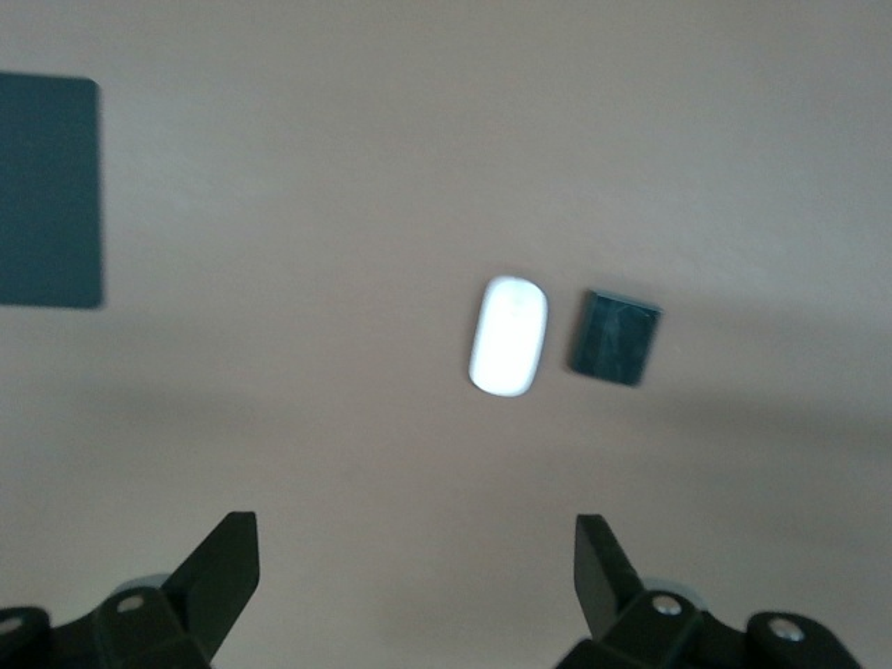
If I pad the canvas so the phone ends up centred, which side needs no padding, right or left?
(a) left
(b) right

(a) left

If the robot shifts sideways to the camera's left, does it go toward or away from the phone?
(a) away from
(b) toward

(a) away from

